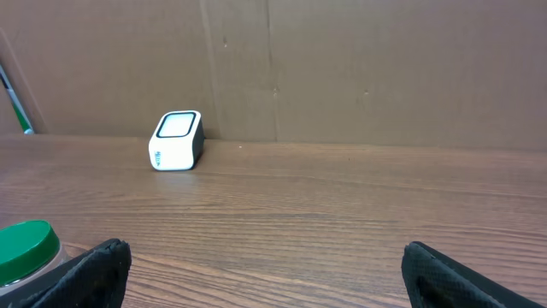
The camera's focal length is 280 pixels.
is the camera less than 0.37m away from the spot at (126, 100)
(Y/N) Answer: N
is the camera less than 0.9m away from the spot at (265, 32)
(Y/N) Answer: Y
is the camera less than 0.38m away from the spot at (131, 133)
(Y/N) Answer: N
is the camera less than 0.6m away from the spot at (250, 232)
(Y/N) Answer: Y
